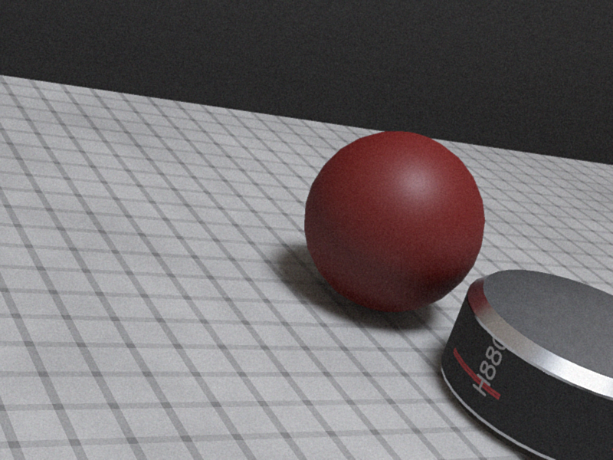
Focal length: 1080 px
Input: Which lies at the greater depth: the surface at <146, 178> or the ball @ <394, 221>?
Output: the surface at <146, 178>
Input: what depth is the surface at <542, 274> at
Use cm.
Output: approx. 39.3 cm
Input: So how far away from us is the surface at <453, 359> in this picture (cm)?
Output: approx. 35.9 cm
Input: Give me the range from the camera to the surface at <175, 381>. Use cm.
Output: approx. 31.8 cm
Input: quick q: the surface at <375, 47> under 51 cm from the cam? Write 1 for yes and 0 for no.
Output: 0
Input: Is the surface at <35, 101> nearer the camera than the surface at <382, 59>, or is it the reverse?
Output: the surface at <35, 101>
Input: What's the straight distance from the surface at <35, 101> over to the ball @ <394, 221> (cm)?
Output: approx. 21.8 cm
